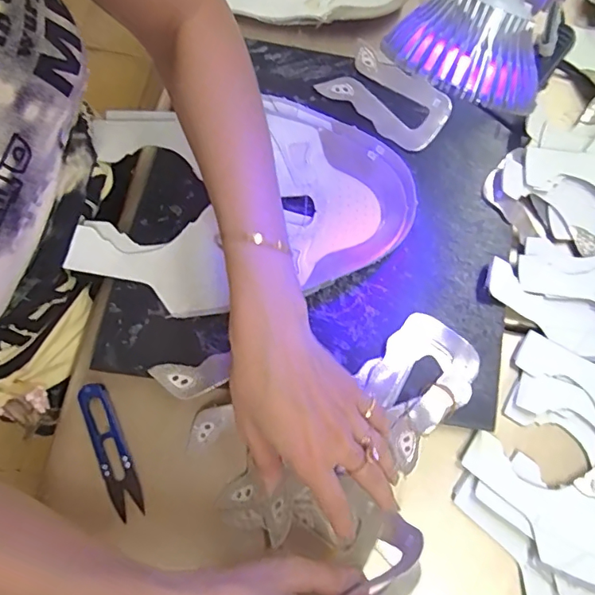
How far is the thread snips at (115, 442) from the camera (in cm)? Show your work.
Opposite edges: (82, 387), (126, 522)
Actual size ≈ 10.6 cm
Apparent size = √((126 - 82)² + (522 - 387)²) = 142 px
Focal length ≈ 480 px
Depth = focal length · actual size / apparent size = 480 · 10.6 / 142 = 35.8 cm
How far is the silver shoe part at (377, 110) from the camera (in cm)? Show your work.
Opposite edges: (325, 81), (424, 149)
Actual size ≈ 10.7 cm
Apparent size = √((424 - 325)² + (149 - 81)²) = 120 px
Depth = focal length · actual size / apparent size = 480 · 10.7 / 120 = 42.8 cm
